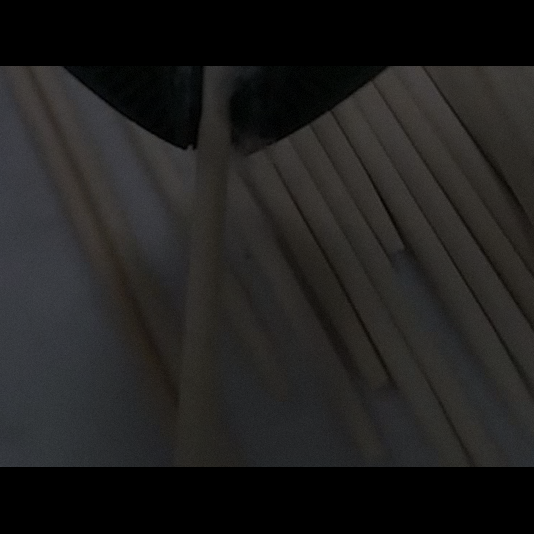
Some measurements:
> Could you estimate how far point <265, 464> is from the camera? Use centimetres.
12.9
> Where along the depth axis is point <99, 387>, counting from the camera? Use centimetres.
13.2
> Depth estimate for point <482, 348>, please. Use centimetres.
13.6
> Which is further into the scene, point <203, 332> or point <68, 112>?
point <68, 112>
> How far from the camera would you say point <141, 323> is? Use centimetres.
13.5
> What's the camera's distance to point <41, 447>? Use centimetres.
12.8
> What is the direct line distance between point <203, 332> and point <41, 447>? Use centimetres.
4.3
